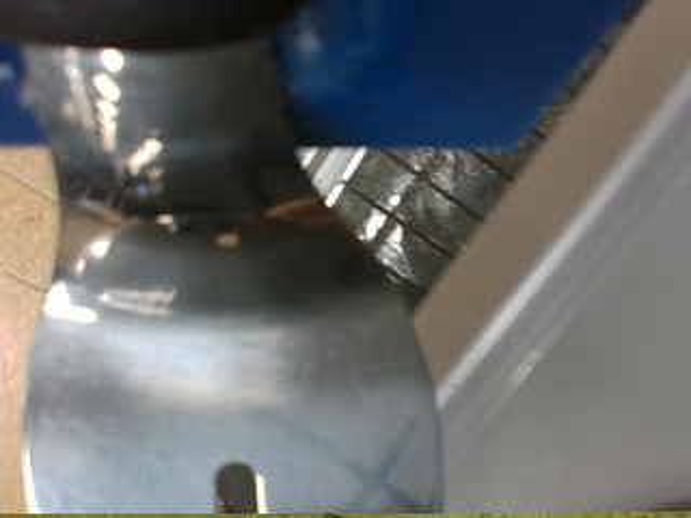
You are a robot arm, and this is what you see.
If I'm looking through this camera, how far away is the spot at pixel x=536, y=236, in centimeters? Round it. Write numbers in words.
Fourteen centimetres.

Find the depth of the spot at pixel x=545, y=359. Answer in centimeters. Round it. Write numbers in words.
Fourteen centimetres.

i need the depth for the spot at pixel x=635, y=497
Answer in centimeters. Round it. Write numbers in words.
Fifteen centimetres.

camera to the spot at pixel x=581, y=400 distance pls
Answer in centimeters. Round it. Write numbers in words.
Fourteen centimetres.

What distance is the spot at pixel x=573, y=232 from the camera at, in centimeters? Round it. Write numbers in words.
Thirteen centimetres.

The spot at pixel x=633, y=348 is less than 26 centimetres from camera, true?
Yes.

